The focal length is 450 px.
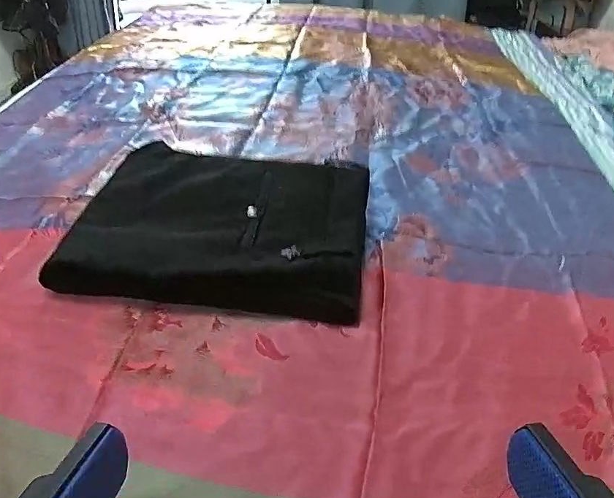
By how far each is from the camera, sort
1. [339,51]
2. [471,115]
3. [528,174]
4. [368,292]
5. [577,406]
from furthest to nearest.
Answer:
[339,51] > [471,115] > [528,174] > [368,292] > [577,406]

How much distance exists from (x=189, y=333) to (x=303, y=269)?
0.128 metres

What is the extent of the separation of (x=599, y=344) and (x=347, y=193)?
0.354 metres

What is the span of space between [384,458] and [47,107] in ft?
3.278

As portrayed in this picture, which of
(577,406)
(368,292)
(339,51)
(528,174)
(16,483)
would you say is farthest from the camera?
(339,51)

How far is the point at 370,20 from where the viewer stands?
148.4 cm

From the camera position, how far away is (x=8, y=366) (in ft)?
1.217

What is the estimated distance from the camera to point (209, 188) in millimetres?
536

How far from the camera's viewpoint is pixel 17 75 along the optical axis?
7.905ft

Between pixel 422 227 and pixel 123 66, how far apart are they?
37.11 inches

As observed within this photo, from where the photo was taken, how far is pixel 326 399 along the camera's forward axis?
1.227 ft

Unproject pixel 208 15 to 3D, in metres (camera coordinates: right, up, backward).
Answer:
(-0.371, 0.897, -1.529)

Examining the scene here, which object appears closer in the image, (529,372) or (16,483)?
(16,483)

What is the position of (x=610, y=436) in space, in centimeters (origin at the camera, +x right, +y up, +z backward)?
(29.9, -17.6, -34.0)

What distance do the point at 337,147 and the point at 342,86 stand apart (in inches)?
11.79

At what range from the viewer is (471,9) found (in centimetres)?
217.2

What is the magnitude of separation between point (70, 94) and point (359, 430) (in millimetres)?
997

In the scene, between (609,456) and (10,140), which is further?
(10,140)

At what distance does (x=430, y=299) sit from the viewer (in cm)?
47.3

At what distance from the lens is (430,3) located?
2.168 metres

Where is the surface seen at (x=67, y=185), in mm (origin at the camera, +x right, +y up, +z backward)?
(-371, 107, -629)

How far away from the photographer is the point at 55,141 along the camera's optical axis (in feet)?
2.457

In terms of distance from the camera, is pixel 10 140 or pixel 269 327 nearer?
pixel 269 327
